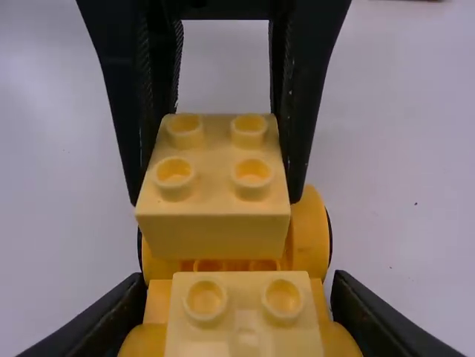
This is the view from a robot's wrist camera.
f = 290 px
In this image, is the block near column 213, row 201 narrower than 5 cm? (Y/N)
Answer:
Y
I want to know how far the block near column 213, row 201 is from the camera. Tell me briefly.
Answer:
6.8 cm from the camera.
